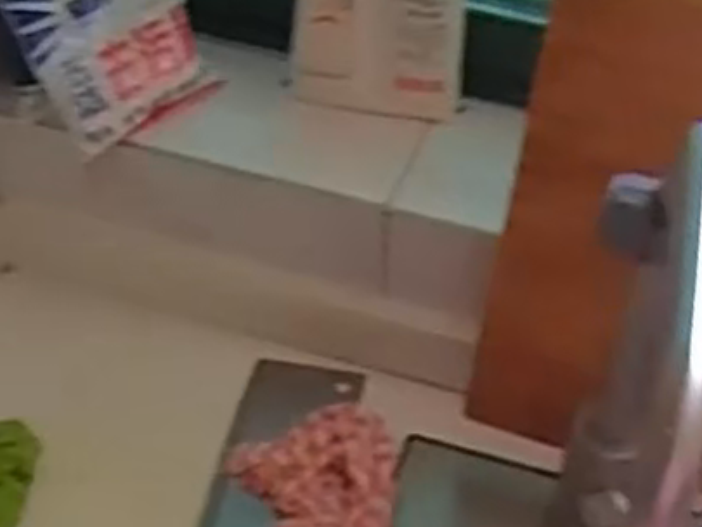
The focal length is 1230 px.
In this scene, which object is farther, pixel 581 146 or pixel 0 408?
pixel 0 408

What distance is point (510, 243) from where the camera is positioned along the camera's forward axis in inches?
28.60

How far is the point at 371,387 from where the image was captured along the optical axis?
0.875 metres

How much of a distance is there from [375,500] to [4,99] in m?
0.376

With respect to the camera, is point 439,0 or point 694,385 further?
point 439,0

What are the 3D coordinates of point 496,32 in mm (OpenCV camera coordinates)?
(102, -163, 854)

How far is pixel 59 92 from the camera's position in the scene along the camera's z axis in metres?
0.800

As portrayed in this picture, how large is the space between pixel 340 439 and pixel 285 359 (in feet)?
0.326

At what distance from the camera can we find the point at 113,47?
819 mm

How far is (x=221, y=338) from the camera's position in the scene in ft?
2.905

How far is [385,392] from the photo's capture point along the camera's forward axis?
87.3 cm

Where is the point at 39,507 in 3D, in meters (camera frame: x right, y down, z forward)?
(-0.192, 0.150, 0.793)

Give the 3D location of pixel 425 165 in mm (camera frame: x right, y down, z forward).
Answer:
(53, -69, 864)

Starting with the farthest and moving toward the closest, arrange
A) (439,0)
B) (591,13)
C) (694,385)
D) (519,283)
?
(439,0), (519,283), (591,13), (694,385)

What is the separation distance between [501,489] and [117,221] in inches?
14.30

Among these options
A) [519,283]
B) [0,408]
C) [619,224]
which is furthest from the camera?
[0,408]

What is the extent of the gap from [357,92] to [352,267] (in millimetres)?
125

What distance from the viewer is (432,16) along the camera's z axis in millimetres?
821

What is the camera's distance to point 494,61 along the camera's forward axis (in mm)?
862

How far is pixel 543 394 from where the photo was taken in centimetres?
74.7

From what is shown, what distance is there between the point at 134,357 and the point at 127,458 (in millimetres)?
68

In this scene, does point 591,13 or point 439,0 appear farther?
point 439,0

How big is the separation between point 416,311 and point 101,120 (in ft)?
0.795
